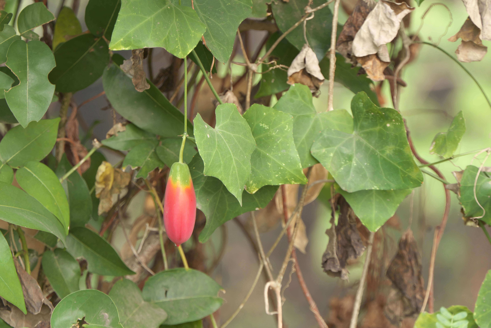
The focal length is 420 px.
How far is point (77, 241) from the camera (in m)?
0.296
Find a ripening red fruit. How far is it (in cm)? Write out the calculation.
Pixel: (179, 204)
Endpoints: (178, 245), (180, 163)
Size in pixels = √((180 − 178)² + (245 − 163)²) = 82 px
Actual size ≈ 4.2 cm
Depth = focal length × actual size ÷ size in pixels = 420 × 4.2 ÷ 82 = 21.5 cm
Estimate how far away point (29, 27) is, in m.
0.259
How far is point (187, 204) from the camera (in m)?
0.212
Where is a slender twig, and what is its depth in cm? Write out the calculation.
Pixel: (206, 76)
Endpoints: (192, 49), (221, 103)
Size in pixels = √((221 − 192)² + (103 − 49)²) = 61 px
Actual size ≈ 3.7 cm
Depth = focal length × actual size ÷ size in pixels = 420 × 3.7 ÷ 61 = 25.5 cm
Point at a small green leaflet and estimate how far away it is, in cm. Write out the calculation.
Pixel: (369, 151)
Endpoints: (321, 131), (422, 173)
Size in pixels = √((422 − 321)² + (173 − 131)²) = 109 px
Actual size ≈ 7.0 cm
Depth = focal length × actual size ÷ size in pixels = 420 × 7.0 ÷ 109 = 27.0 cm
